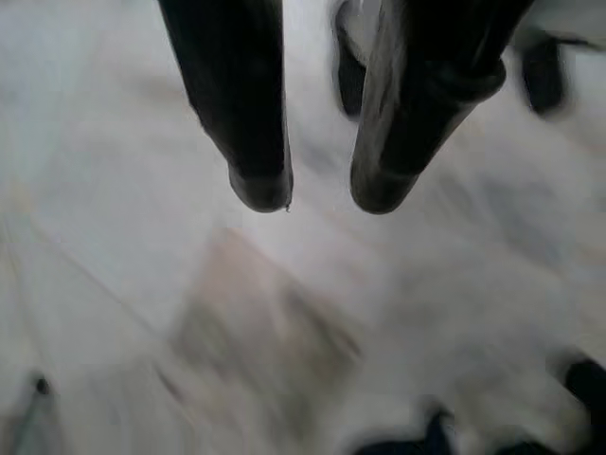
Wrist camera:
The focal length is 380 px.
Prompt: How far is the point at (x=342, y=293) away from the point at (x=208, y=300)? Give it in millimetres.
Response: 220 mm

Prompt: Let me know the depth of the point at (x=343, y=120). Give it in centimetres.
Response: 59.3 cm

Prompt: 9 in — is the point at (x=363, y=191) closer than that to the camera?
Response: yes

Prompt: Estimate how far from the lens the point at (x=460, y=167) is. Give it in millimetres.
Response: 606 mm

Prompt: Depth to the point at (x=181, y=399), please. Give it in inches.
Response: 25.2 in

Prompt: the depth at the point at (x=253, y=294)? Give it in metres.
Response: 0.619 m

